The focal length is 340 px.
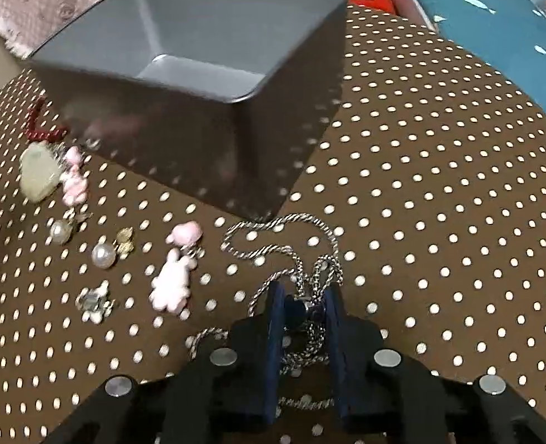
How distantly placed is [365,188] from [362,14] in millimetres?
180

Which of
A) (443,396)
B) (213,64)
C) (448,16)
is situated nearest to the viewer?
(443,396)

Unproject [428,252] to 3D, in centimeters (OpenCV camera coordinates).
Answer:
(6.6, 1.3, 13.5)

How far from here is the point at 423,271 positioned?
0.131m

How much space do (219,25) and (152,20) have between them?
0.054 metres

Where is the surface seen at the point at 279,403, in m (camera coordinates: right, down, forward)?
(0.001, 0.065, 0.111)

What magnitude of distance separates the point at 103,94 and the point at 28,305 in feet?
0.356

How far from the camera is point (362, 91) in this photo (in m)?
0.188

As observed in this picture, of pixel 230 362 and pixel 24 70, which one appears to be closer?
pixel 230 362

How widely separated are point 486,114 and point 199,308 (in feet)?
0.635

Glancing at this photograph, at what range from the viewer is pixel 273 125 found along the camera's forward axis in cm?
11.1

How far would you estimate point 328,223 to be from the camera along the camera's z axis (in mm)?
147

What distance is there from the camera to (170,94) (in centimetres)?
10.0

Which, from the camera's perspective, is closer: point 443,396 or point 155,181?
point 443,396

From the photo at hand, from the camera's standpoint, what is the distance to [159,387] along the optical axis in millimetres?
73

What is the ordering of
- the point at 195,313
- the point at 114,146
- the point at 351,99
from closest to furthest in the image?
the point at 195,313 → the point at 114,146 → the point at 351,99

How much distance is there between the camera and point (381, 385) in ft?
0.227

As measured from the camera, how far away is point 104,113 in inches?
5.20

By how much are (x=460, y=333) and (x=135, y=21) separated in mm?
249

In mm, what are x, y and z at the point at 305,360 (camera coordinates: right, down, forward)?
(11, 51, 118)

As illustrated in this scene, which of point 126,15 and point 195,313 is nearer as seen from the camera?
point 195,313

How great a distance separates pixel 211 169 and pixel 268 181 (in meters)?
0.022

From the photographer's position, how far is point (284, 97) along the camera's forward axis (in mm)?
109
